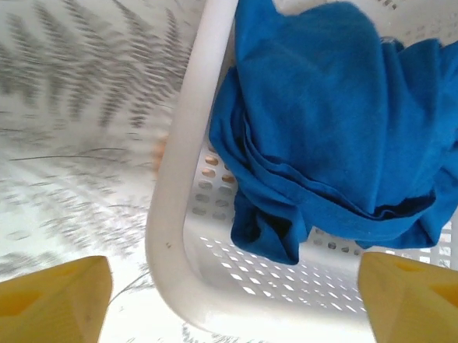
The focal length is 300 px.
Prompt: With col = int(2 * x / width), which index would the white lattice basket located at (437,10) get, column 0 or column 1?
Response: Column 1.

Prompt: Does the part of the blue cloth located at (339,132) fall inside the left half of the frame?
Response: No.

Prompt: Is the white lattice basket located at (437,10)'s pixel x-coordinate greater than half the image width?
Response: Yes.

